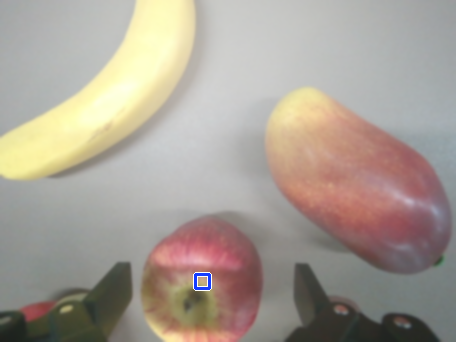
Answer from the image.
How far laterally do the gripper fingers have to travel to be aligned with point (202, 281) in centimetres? 0.4cm left
